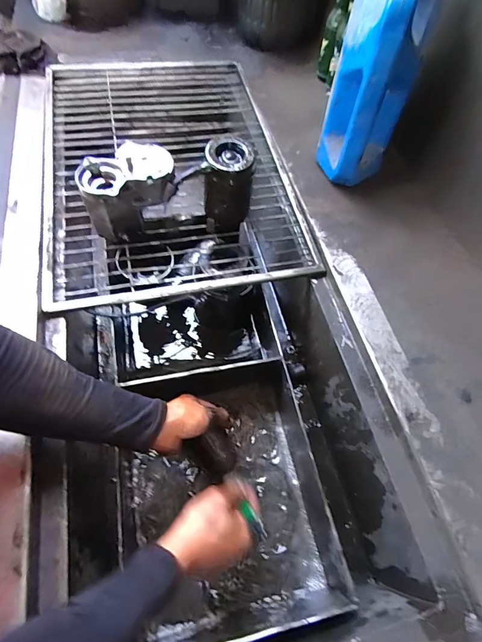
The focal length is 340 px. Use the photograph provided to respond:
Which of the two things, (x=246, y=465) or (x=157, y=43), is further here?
(x=157, y=43)

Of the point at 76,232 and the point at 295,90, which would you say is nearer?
the point at 76,232

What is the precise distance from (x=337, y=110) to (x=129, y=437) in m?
0.593

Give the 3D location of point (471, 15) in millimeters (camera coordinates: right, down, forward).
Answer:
(322, -427, 481)

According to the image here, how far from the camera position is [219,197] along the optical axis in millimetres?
553

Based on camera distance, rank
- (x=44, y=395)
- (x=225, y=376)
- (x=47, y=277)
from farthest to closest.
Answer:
(x=225, y=376)
(x=47, y=277)
(x=44, y=395)

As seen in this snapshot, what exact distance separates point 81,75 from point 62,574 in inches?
36.38

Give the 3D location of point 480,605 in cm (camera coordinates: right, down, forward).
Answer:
(24.6, 29.2, 35.4)

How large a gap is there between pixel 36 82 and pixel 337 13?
641 millimetres

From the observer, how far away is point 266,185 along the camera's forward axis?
2.147 ft

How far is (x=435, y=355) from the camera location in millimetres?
481

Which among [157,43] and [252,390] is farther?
[157,43]

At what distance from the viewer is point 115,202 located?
48.2cm

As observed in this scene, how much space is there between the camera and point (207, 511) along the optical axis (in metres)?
0.399

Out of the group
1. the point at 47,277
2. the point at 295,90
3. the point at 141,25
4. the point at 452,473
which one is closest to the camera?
the point at 452,473

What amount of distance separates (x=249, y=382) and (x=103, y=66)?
0.782m

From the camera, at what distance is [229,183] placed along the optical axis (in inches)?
20.49

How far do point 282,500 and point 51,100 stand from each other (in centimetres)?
87.0

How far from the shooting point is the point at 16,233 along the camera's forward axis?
2.781 ft

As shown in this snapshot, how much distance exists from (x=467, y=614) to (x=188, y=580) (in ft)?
1.149

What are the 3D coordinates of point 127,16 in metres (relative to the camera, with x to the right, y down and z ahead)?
(-0.290, -0.778, 0.879)

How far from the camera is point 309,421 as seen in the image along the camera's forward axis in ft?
2.075

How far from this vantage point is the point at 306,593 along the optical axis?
496 millimetres
